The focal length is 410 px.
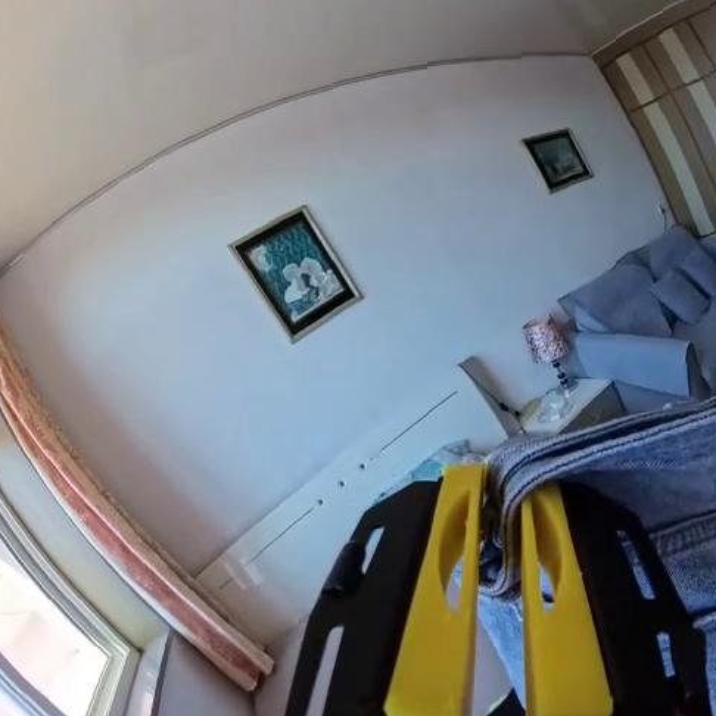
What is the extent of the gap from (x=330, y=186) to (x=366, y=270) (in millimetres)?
568

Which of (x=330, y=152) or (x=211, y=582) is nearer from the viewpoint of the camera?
(x=211, y=582)

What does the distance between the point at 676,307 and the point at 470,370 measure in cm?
177.8

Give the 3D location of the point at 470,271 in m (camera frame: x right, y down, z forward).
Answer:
(0.703, -0.580, 2.651)

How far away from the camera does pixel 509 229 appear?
9.094 ft

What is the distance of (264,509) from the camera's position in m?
2.187

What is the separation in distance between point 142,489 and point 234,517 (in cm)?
53.6

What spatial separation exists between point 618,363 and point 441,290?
1220 millimetres

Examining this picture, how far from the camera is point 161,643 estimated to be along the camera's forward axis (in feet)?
5.112

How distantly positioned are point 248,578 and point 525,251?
9.023 ft

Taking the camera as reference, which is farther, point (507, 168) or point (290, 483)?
point (507, 168)

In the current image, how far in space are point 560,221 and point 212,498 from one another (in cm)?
303.0

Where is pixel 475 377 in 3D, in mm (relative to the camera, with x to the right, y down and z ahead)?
(736, 114, 2567)

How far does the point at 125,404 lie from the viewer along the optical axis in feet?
6.868

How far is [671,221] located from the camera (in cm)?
339.6

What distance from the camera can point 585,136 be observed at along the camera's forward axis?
10.326 feet

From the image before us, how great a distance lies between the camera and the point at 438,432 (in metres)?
2.387

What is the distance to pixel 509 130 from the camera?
113.51 inches

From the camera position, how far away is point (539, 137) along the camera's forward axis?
2.970 m

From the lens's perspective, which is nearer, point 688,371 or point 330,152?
point 688,371

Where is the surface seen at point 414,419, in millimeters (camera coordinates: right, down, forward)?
(327, 353, 2398)
